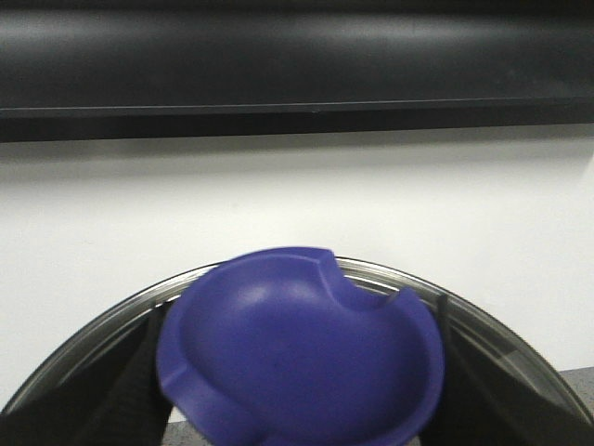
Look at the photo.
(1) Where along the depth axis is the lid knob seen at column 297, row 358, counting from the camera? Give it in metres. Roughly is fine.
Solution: It's 0.10 metres away.
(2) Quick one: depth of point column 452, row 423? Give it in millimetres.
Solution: It's roughly 87 millimetres from the lens.
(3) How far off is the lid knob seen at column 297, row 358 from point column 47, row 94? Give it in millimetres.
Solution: Best guess: 281 millimetres.
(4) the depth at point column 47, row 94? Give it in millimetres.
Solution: Depth: 304 millimetres.
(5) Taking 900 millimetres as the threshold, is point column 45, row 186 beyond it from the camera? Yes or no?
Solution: no
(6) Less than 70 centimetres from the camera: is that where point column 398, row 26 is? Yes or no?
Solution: yes
